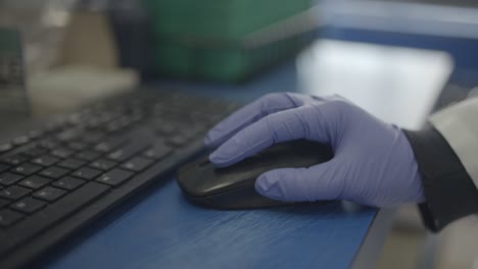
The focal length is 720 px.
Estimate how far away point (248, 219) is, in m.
0.483
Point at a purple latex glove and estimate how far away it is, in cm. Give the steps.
Location: (334, 125)
Edges: (213, 127), (418, 174)
Size in pixels = √((418 - 213)² + (174 - 127)²) = 210 px
Real size ≈ 14.8 cm
Distance from the camera = focal length × real size / size in pixels = 720 × 14.8 / 210 = 50.7 cm
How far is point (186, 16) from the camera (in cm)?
75.8
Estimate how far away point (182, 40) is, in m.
0.767
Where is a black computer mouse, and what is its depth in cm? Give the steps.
Location: (246, 174)
Edges: (185, 193), (330, 150)
Size in pixels = √((330 - 185)² + (193 - 150)²) = 151 px
Real size ≈ 10.4 cm
Distance from the camera = focal length × real size / size in pixels = 720 × 10.4 / 151 = 49.6 cm
